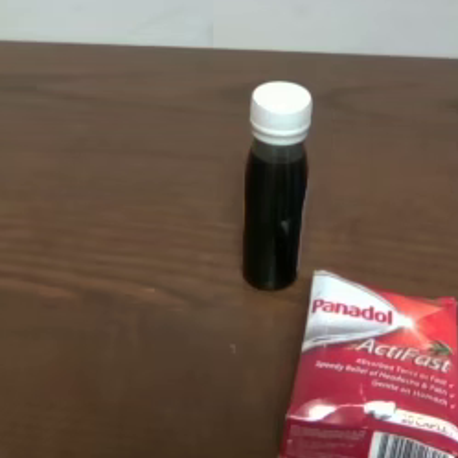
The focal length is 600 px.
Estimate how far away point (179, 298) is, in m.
0.329
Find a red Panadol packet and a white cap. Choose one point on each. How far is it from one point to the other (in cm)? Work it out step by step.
Red Panadol packet: pixel (374, 411), depth ≈ 23.2 cm
White cap: pixel (280, 102), depth ≈ 28.7 cm
Difference across the image ≈ 12.8 cm
Depth difference = 28.7 − 23.2 = 5.5 cm
Total distance = √(difference across the image² + depth difference²) = √(12.8² + 5.5²) = 13.9 cm
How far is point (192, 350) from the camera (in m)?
0.299
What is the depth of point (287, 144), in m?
0.290
